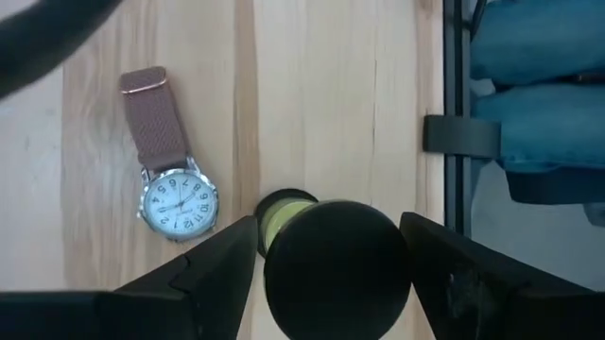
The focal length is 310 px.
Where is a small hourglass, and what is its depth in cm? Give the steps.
Pixel: (337, 269)
Endpoints: (264, 270), (409, 270)
Size in the image = 409 - 264 = 145 px
Physical size ≈ 4.3 cm
Distance from the camera = focal length · physical size / size in the image = 310 · 4.3 / 145 = 9.2 cm
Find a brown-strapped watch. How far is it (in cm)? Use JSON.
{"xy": [170, 179], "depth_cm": 15.6}
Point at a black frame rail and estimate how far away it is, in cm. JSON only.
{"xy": [454, 112], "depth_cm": 21.4}
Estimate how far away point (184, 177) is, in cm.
15.8
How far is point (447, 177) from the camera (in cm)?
21.1
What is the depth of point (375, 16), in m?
0.202
